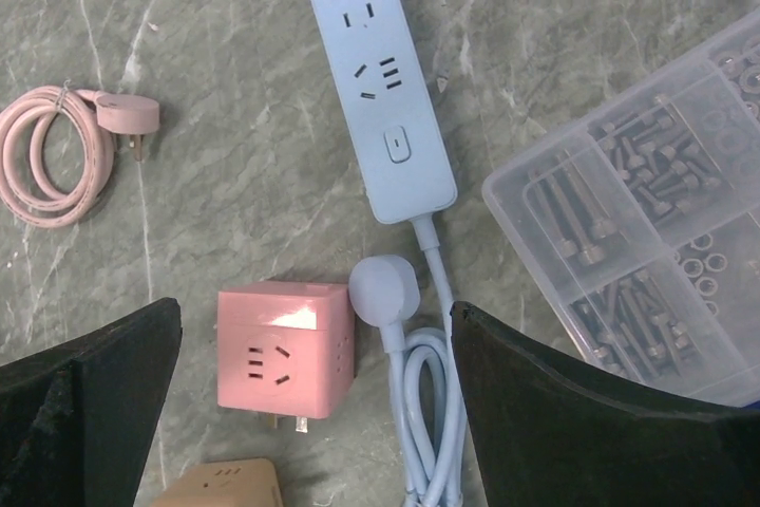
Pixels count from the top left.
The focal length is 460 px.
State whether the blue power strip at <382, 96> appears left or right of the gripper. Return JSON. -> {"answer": "right"}
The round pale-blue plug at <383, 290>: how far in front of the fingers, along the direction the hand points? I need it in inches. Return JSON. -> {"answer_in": 2.0}
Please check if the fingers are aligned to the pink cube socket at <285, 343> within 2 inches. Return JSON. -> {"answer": false}
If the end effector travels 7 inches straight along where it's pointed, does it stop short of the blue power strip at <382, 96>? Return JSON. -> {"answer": false}
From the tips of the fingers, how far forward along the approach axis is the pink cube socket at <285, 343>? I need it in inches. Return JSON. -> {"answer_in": 1.0}
